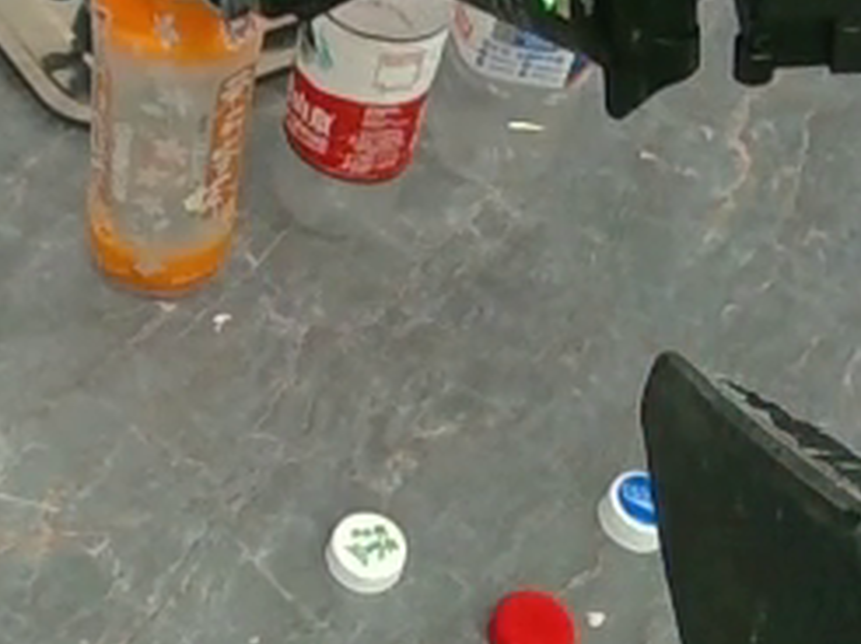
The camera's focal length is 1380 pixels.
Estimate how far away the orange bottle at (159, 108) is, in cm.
55.4
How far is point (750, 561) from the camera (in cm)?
11.9
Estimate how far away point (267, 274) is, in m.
0.639
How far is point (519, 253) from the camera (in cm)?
67.3
